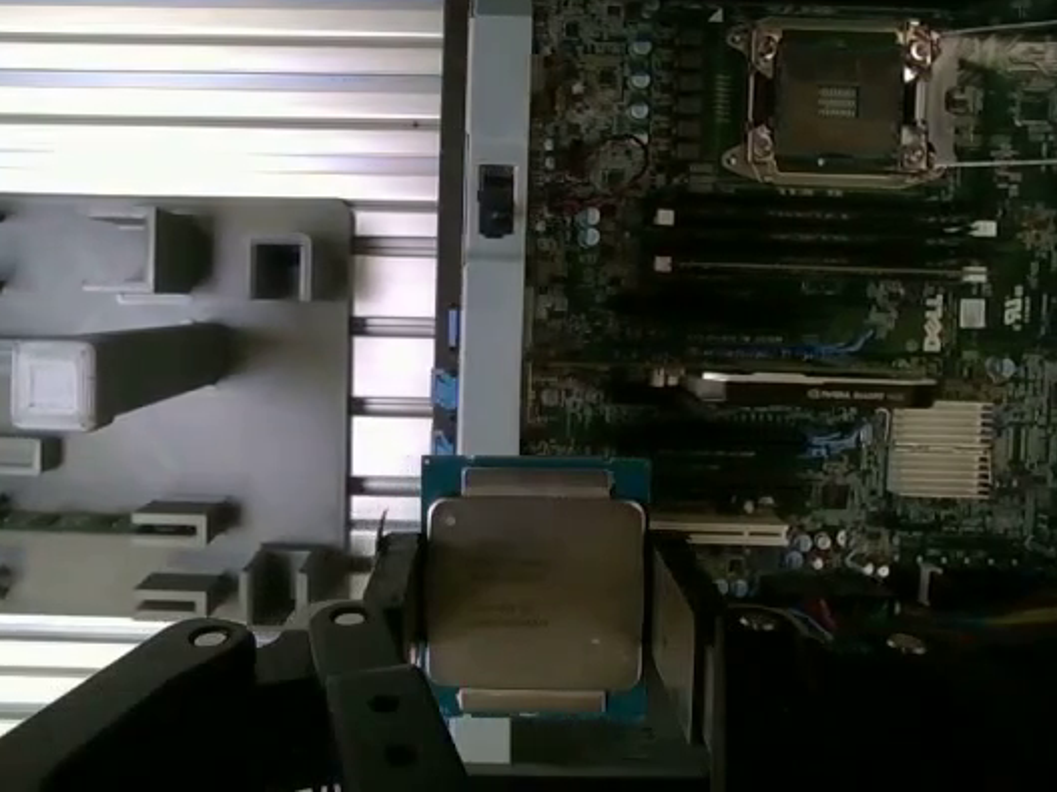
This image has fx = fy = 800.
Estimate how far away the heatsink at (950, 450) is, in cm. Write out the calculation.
Physical size ~ 4.8 cm
Opposite edges: (889, 450), (991, 450)
Size in the image = 991 - 889 = 102 px
Distance = focal length * physical size / size in the image = 800 * 4.8 / 102 = 37.6 cm
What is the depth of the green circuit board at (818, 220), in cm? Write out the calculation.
Physical size ~ 25.9 cm
Opposite edges: (818, 5), (818, 568)
Size in the image = 568 - 5 = 563 px
Distance = focal length * physical size / size in the image = 800 * 25.9 / 563 = 36.8 cm
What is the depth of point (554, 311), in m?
0.37
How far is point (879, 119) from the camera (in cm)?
36.0
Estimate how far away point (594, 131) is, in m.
0.36
